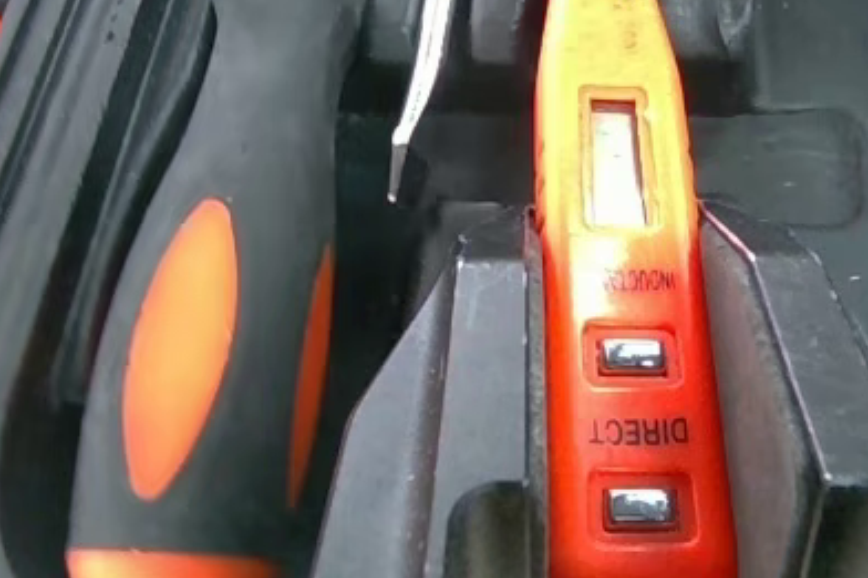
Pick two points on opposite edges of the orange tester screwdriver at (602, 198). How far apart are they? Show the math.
Real size ≈ 1.6 cm
Edge pixels: (536, 201), (694, 195)
Size in the image = √((694 - 536)² + (201 - 195)²) = 158 px
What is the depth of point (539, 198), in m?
0.094
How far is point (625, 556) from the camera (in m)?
0.075
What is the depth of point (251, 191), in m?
0.105
